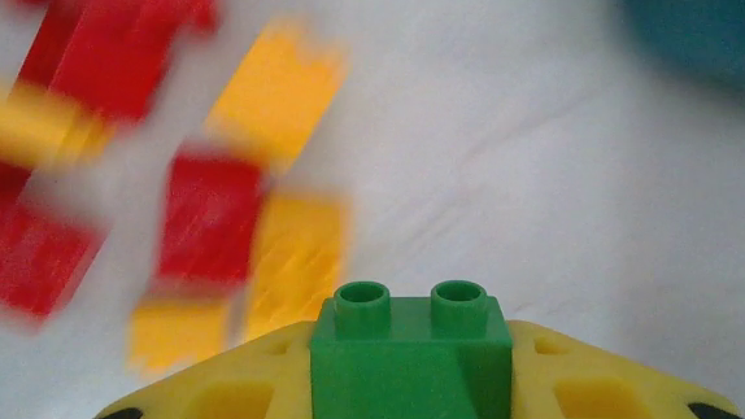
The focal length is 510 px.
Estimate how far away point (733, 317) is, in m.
0.25
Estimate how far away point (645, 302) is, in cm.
24.0
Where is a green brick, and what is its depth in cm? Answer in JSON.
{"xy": [410, 372], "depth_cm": 7.1}
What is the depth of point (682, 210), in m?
0.24
